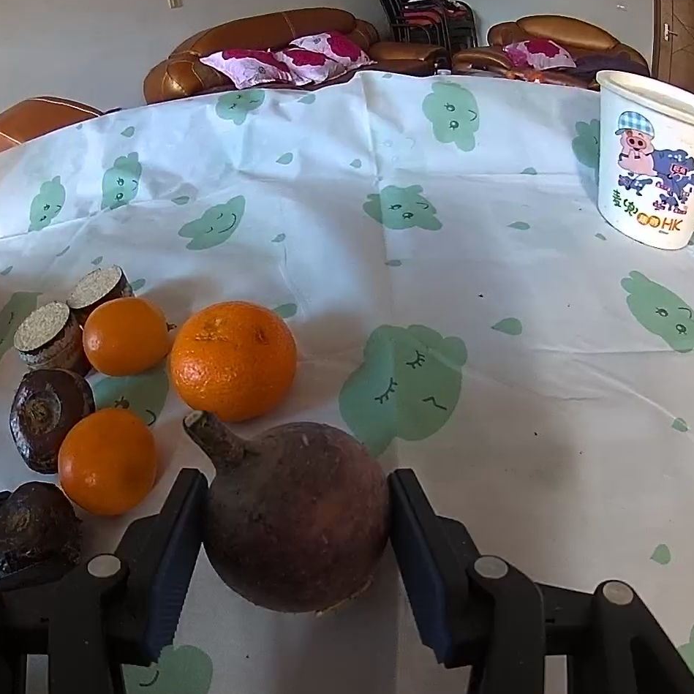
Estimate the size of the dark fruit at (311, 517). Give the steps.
Real size ≈ 4.3 cm
Edges: (206, 508), (389, 525)
Size in pixels = √((389 - 206)² + (525 - 508)²) = 184 px
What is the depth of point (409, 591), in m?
0.09
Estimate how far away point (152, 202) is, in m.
0.33
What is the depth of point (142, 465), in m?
0.14
